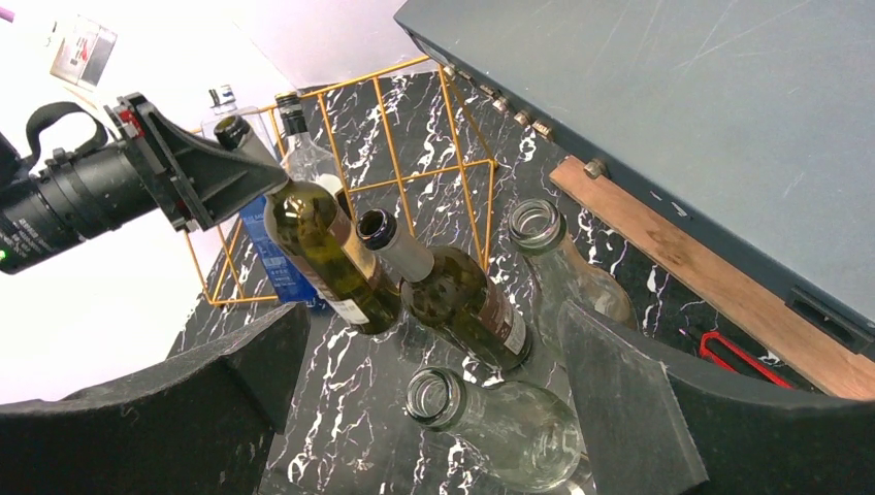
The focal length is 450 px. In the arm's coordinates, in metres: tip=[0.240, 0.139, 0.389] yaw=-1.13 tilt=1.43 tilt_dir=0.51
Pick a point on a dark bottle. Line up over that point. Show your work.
Dark bottle: pixel (308, 226)
Going straight down, the gripper lands at: (509, 373)
Gap right in the image ≈ -0.201 m
Gap up in the image ≈ 0.182 m
Image right, in the arm's axes = (cos(yaw), sin(yaw)) = (cos(-1.13), sin(-1.13)) = (0.427, -0.904)
Image up, in the arm's axes = (-sin(yaw), cos(yaw)) = (0.904, 0.427)
Move = gap right × image right + gap up × image up = -0.201 × (0.427, -0.904) + 0.182 × (0.904, 0.427) = (0.079, 0.259) m
Target = tip + move = (0.240, 0.139) + (0.079, 0.259) = (0.319, 0.398) m
Distance to move = √(0.079² + 0.259²) = 0.271 m
Already lined up (within 0.02 m)? 0.271 ≥ 0.02, so no
